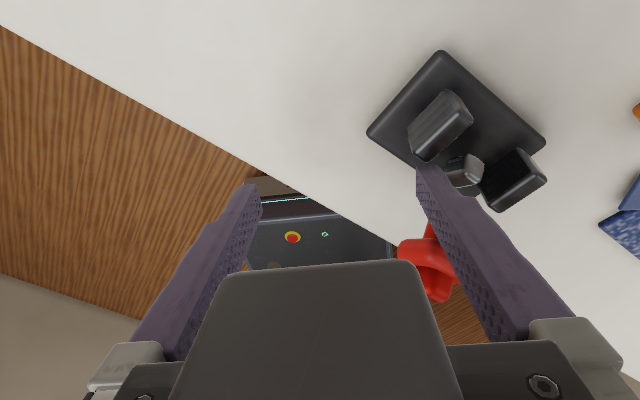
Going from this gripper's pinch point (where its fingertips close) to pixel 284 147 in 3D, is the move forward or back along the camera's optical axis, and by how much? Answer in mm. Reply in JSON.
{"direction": "forward", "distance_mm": 44}

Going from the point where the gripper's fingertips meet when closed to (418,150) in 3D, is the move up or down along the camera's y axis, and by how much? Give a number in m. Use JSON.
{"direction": "up", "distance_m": 0.018}

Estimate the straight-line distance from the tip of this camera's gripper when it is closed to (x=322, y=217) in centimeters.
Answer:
74.8

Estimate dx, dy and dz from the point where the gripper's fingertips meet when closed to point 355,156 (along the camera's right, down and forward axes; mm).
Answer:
(15, -23, 45)

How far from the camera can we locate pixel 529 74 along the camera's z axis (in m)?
0.17

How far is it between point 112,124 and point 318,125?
1113 millimetres

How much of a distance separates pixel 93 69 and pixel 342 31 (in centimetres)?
14.5

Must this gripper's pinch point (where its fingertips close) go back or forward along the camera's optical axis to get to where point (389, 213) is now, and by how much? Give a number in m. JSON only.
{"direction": "forward", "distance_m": 0.076}

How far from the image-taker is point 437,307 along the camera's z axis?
162.6cm

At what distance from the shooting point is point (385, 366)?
1.34 inches

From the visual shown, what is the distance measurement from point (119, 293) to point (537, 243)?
1982mm

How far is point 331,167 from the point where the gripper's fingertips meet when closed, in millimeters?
55

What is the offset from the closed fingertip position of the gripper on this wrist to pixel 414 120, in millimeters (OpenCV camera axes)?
(41, -36, 2)

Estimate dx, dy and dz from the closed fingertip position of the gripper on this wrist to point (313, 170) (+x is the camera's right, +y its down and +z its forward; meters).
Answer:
(-0.013, -0.015, 0.055)

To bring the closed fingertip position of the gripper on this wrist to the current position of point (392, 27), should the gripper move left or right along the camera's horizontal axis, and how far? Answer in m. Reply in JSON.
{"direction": "right", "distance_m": 0.028}

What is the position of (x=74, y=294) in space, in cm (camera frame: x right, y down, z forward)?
(-133.7, 51.5, 176.4)

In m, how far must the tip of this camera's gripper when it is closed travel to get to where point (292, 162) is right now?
0.06

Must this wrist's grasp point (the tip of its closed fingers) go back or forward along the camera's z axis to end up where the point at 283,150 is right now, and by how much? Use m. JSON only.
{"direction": "forward", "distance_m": 0.046}

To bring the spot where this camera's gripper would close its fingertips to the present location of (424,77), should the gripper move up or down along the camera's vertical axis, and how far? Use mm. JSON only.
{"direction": "up", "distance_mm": 57}

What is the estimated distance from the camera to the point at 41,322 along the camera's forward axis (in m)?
1.65
